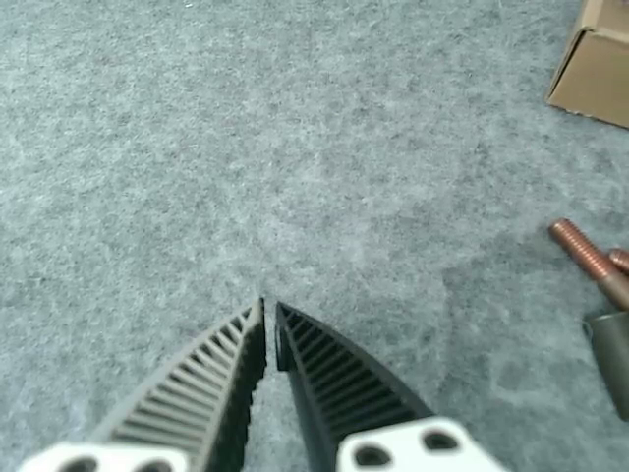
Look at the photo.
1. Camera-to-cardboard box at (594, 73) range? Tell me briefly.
Somewhere near 7.4 inches.
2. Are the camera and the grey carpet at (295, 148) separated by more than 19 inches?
no
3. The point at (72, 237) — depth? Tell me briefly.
7.7 inches, roughly.
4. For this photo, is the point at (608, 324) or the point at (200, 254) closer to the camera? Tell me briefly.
The nearer one is the point at (608, 324).
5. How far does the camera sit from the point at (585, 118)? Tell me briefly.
Close to 7.6 inches.
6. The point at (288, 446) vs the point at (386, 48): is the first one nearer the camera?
yes
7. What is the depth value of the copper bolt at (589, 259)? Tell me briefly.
The depth is 6.5 inches.
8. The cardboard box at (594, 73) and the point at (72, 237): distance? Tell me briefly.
About 9.2 inches.
